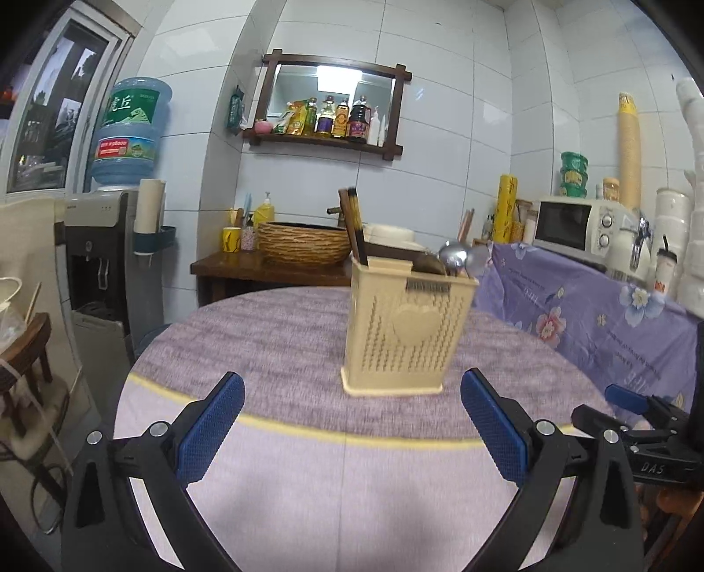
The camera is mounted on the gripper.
Query: The surface at (296, 114) to the surface at (270, 92), how far? (Unit: cm) Format: JSON
Result: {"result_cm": 23.8}
Query: Report the depth value at the surface at (270, 92). (Unit: cm) Format: JSON
Result: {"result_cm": 102.2}
Query: Figure out the depth difference between the surface at (296, 114) and the closer surface at (173, 405)
(Unit: cm) Format: JSON
Result: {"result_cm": 79.7}
Query: How far is the surface at (484, 113) from where the picture was taken? (Unit: cm) Format: JSON
Result: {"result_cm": 116.5}
Query: Work out how far the surface at (173, 405) is from the surface at (350, 122). (Unit: cm) Format: JSON
Result: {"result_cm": 123.3}
Query: How far back from the lens is the surface at (507, 168)? (Unit: cm) Format: JSON
Result: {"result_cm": 127.9}
